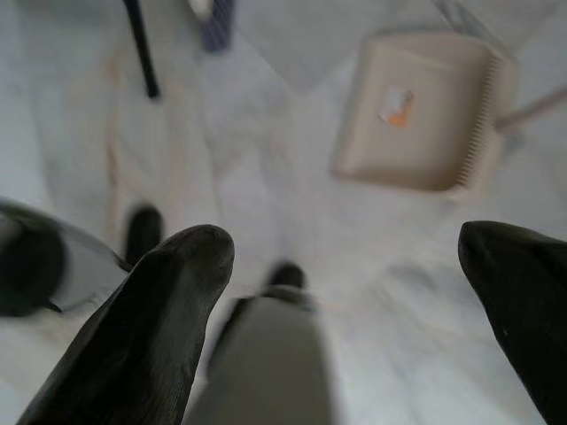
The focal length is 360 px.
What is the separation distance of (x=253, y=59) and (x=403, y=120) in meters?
0.289

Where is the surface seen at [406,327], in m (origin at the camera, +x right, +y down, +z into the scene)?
(0.217, 0.206, 0.631)

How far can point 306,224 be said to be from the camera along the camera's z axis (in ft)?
2.101

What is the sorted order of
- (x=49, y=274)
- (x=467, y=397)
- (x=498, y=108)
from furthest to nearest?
1. (x=467, y=397)
2. (x=498, y=108)
3. (x=49, y=274)

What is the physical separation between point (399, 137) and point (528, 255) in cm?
58.3

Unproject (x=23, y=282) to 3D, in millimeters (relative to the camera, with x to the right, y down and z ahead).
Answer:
(-211, 57, 286)

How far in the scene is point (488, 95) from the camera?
1.752 ft

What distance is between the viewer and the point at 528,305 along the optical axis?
71 mm

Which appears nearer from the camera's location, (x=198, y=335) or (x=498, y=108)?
(x=198, y=335)

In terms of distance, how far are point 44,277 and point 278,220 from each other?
0.396 metres

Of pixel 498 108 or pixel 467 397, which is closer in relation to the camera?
pixel 498 108

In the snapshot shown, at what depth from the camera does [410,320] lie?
2.070ft

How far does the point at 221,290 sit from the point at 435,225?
599mm

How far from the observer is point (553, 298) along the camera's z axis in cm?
6.5

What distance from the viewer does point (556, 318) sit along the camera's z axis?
0.210 feet

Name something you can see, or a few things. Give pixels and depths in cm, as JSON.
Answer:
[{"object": "dustpan", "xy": [425, 114], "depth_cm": 61.1}]

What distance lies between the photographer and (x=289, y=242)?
642 millimetres

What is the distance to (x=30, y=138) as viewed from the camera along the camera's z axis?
663 mm
